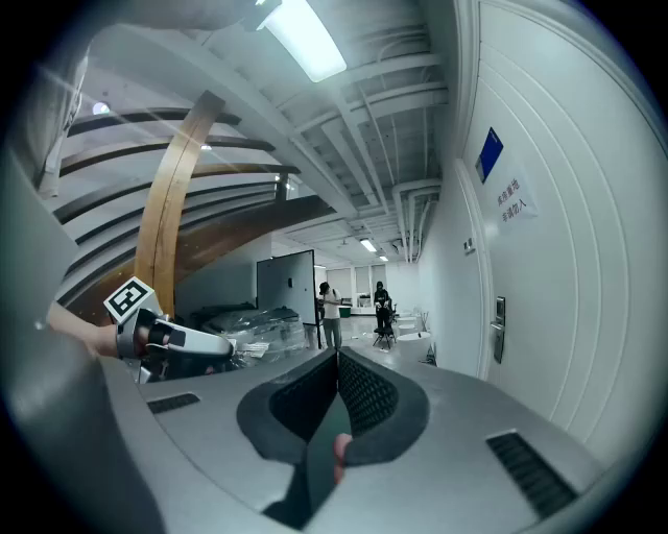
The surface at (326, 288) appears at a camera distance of 3.37 meters.
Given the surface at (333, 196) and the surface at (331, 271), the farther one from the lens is the surface at (331, 271).
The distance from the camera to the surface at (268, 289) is 2.18 meters.
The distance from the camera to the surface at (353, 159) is 1.17 meters.
